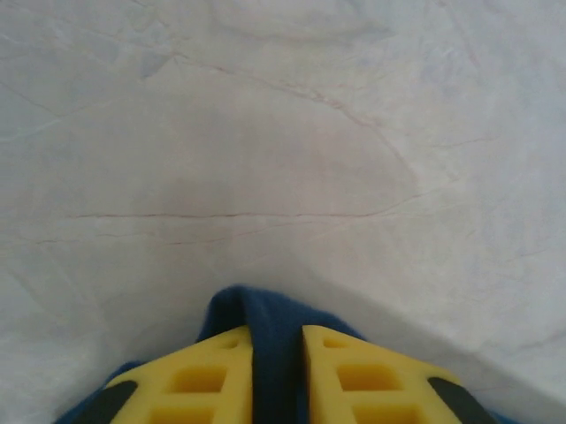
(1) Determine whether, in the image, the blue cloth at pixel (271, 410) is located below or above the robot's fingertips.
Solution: below
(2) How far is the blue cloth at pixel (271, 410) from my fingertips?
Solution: 19 millimeters
